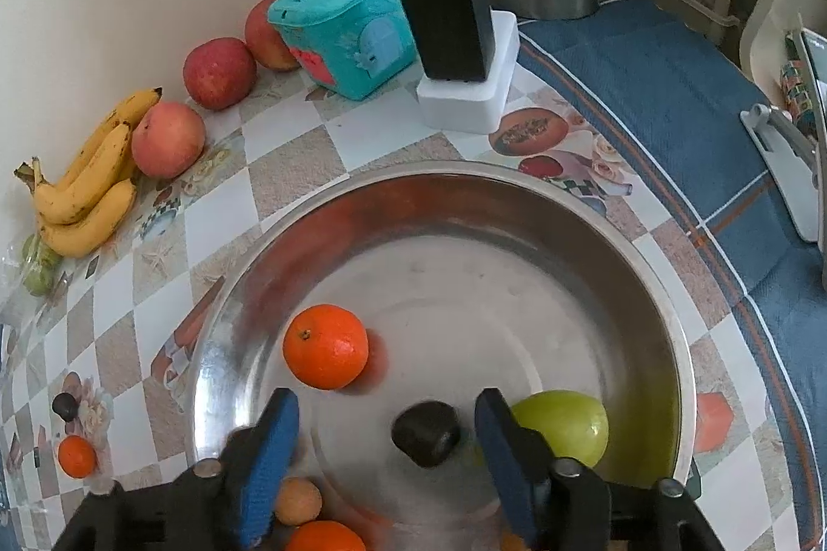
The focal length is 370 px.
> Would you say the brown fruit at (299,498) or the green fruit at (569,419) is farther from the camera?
The more distant is the brown fruit.
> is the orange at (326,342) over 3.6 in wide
No
